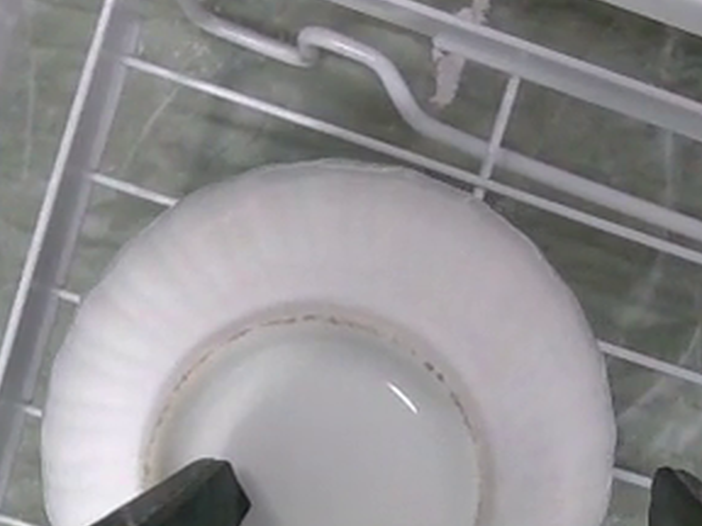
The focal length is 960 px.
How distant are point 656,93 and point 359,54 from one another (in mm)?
70

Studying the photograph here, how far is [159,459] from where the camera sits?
0.160 m

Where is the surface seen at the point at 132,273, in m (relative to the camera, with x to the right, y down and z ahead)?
(-0.035, 0.002, 0.161)

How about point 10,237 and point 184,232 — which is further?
point 10,237

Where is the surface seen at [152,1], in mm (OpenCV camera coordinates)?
(-52, -69, 271)

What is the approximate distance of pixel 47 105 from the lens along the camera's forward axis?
269 mm

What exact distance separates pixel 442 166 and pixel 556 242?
0.037 m

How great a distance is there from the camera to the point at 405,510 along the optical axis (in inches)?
5.87

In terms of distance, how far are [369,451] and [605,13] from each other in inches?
6.52

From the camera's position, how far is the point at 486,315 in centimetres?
15.2

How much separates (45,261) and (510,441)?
0.368 feet

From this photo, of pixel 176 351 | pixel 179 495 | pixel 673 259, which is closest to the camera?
pixel 179 495

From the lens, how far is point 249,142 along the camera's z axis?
10.47 inches

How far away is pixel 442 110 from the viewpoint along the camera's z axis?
26.5 cm

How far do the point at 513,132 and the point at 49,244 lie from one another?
0.124 m

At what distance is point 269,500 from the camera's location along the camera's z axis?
0.501 ft

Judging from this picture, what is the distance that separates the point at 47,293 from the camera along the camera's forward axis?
0.709 ft

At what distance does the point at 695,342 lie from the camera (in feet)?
0.841

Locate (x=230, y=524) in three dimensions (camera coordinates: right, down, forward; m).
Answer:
(-0.019, 0.041, 0.149)

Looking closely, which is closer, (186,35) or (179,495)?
(179,495)

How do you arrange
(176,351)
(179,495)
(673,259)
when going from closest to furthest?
(179,495), (176,351), (673,259)

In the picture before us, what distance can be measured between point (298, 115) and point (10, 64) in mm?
78
